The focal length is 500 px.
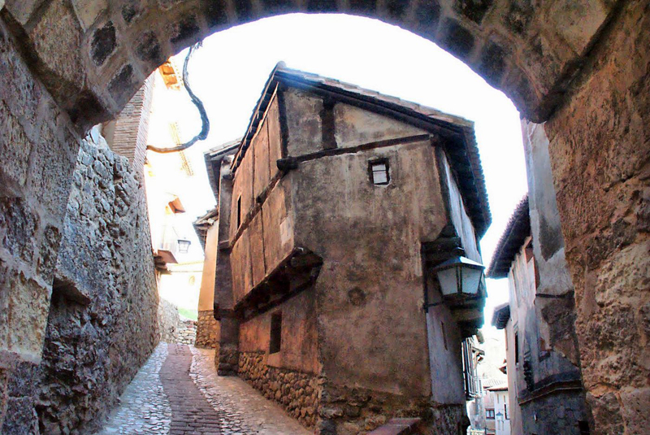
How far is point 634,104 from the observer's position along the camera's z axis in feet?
5.71

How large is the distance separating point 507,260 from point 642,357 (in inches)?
517

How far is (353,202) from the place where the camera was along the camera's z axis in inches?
332

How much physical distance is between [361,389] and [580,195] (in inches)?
233

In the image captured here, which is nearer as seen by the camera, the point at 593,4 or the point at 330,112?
the point at 593,4

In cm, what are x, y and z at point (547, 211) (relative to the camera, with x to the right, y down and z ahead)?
(271, -7, 613)

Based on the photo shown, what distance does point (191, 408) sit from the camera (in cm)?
925

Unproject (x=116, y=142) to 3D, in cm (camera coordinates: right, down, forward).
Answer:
(-489, -175, 1180)

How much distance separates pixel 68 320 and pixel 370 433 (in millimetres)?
3993

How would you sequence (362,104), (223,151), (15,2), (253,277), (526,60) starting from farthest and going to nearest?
(223,151), (253,277), (362,104), (526,60), (15,2)

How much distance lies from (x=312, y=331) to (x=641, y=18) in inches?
273

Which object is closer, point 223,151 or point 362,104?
point 362,104

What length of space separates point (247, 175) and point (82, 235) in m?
5.79

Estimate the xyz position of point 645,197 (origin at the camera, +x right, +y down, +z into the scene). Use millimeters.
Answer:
(1068, -65, 1676)

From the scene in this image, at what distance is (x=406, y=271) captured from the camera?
7.80 metres

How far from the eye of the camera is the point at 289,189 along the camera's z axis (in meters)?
8.77

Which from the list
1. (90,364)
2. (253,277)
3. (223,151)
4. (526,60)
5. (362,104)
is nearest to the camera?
(526,60)

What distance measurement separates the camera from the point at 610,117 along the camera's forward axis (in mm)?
1875

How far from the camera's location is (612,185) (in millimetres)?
1863

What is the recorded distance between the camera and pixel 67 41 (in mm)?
2000

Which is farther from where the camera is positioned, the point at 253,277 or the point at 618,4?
the point at 253,277

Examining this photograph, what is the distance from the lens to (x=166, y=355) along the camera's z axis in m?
15.1

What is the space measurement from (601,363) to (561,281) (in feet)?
13.1
